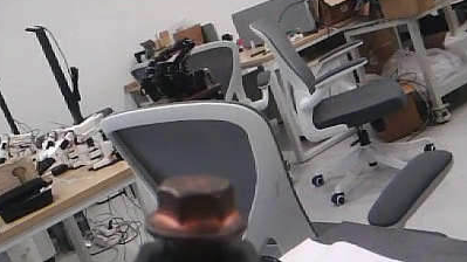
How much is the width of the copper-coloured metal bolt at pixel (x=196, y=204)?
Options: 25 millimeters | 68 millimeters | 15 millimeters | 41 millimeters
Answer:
15 millimeters
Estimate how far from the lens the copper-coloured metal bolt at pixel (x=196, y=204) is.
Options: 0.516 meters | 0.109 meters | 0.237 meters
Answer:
0.109 meters
